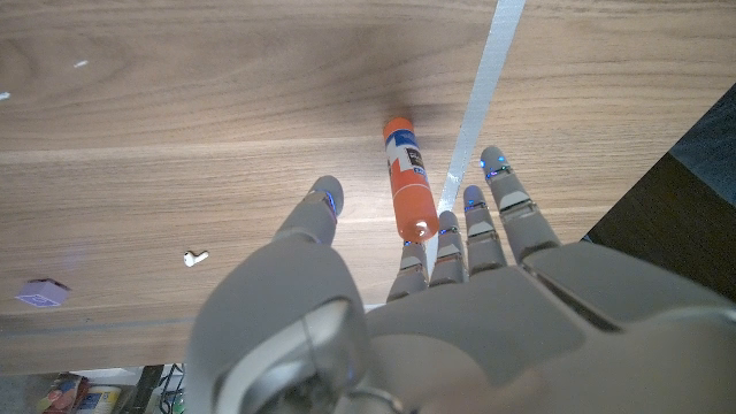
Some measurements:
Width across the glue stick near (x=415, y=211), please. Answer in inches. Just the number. 0.9
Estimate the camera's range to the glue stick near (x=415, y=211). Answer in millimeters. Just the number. 158
